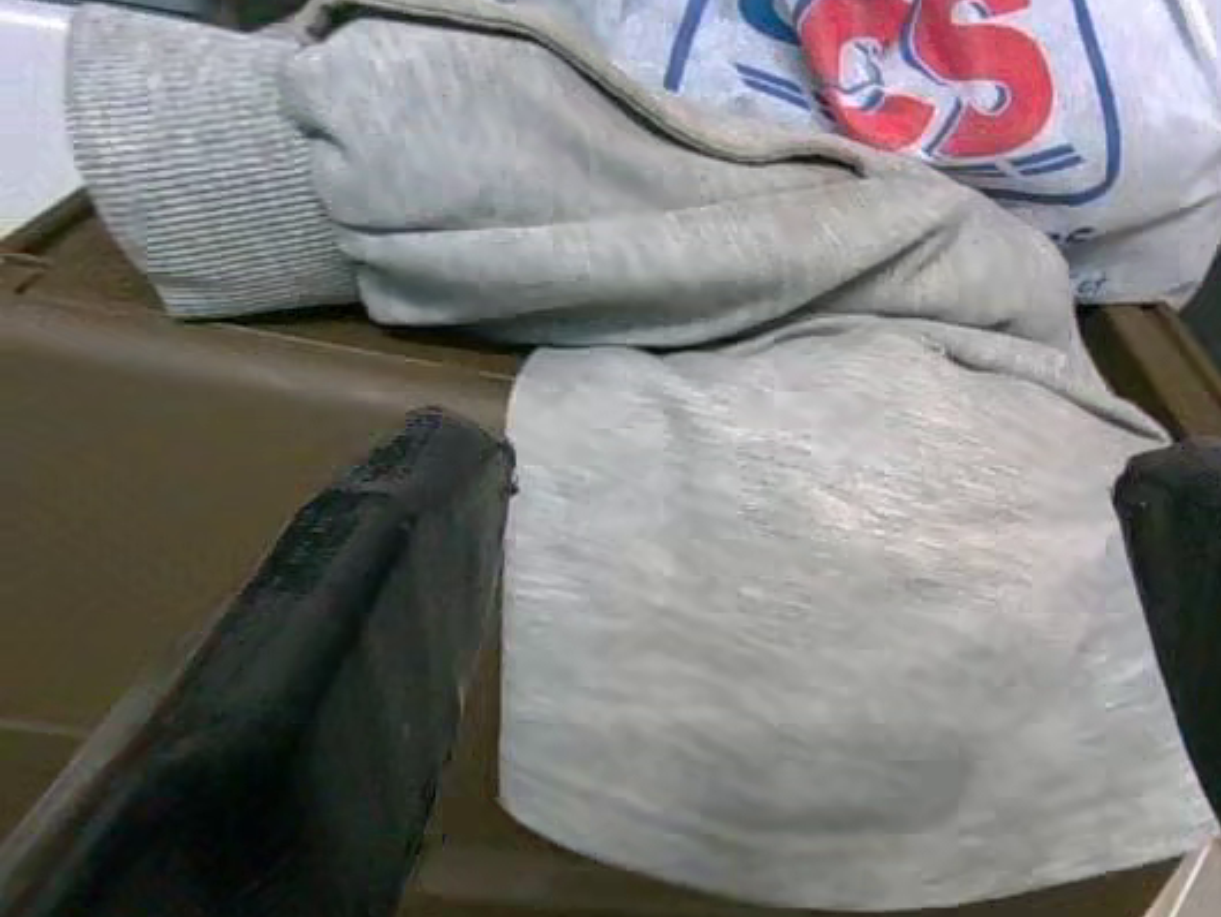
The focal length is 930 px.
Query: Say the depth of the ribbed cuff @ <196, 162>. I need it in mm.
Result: I'd say 203 millimetres.
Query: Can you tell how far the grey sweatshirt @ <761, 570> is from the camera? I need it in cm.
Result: Looks like 22.2 centimetres.
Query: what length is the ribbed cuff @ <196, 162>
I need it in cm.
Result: It measures roughly 6.9 centimetres.
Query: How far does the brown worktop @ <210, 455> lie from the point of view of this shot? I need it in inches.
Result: The brown worktop @ <210, 455> sits about 9.0 inches away.
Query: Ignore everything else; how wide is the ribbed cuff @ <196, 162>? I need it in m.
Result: 0.048 metres
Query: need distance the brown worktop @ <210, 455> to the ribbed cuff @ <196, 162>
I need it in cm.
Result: 7.1 centimetres
